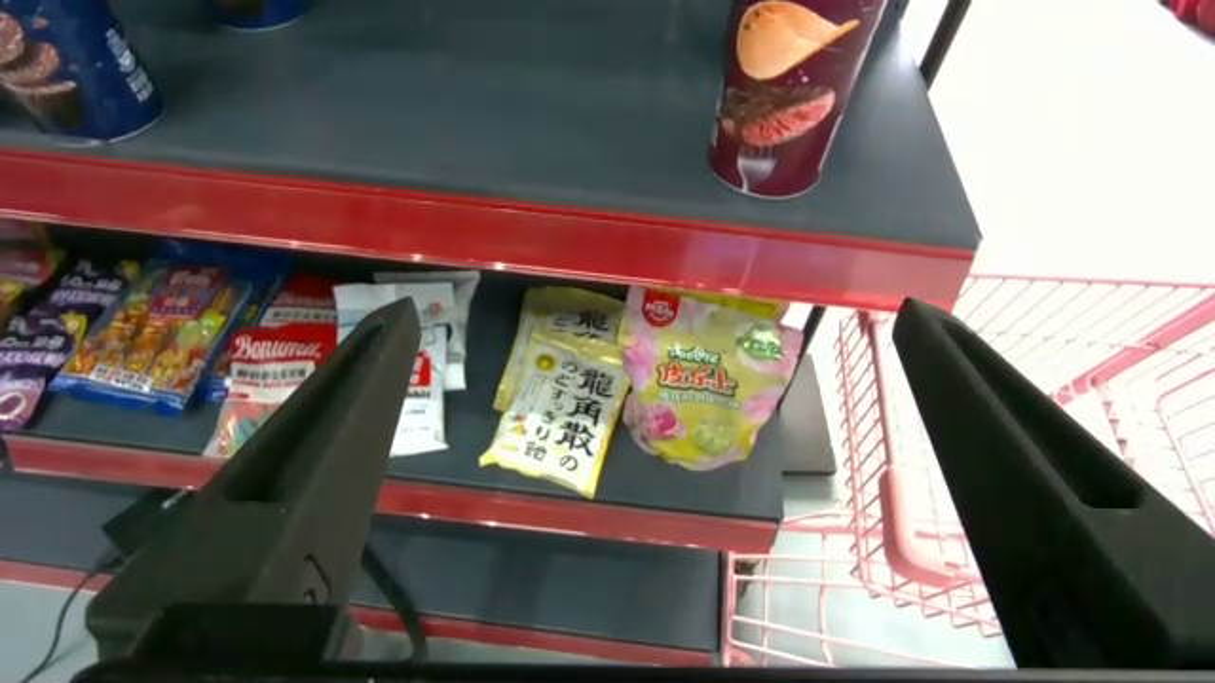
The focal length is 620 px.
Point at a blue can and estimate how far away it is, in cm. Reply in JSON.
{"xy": [73, 74], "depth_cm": 32.1}
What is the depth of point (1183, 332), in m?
0.643
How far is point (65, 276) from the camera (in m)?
0.808
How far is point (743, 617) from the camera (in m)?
0.954
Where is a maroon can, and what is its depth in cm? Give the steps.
Pixel: (800, 38)
Edge pixels: (724, 83), (846, 102)
Size in pixels = √((846 − 724)² + (102 − 83)²) = 123 px
Real size ≈ 5.9 cm
Depth = focal length × real size / size in pixels = 620 × 5.9 / 123 = 29.7 cm
